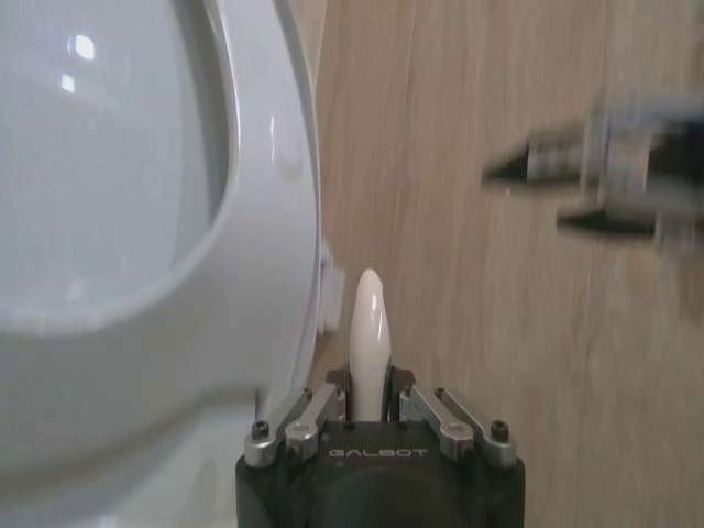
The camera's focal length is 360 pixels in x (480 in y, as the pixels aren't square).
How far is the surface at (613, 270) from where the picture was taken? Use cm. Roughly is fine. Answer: Roughly 47cm.
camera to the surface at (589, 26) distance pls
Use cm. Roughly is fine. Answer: Roughly 53cm.
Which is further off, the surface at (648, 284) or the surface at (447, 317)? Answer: The surface at (447, 317).
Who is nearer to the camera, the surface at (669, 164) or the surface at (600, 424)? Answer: The surface at (669, 164).
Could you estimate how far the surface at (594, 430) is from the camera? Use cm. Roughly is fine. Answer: Roughly 45cm.
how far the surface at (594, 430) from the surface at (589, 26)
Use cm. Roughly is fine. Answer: Roughly 44cm.
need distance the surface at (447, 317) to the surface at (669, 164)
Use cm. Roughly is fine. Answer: Roughly 43cm.
